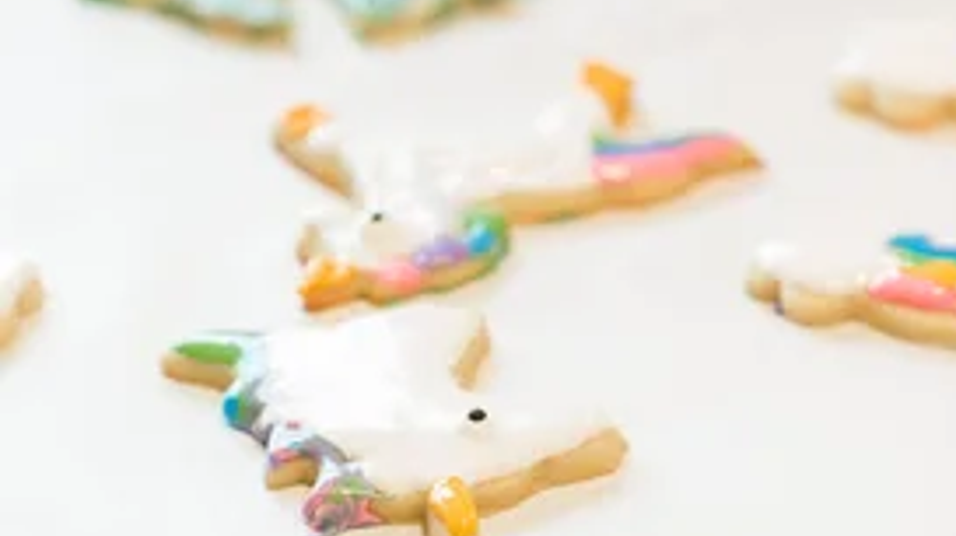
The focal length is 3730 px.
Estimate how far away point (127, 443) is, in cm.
63.8
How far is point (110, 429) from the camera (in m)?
0.64
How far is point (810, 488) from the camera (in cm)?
62.6
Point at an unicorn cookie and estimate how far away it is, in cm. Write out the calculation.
Position in the image: (485, 190)
Endpoints: (302, 236), (737, 138)
Span in the image = √((737 − 302)² + (236 − 138)²) = 446 px
Physical span ≈ 8.4 cm
Depth = focal length × physical span / span in the image = 3730 × 8.4 / 446 = 70.3 cm
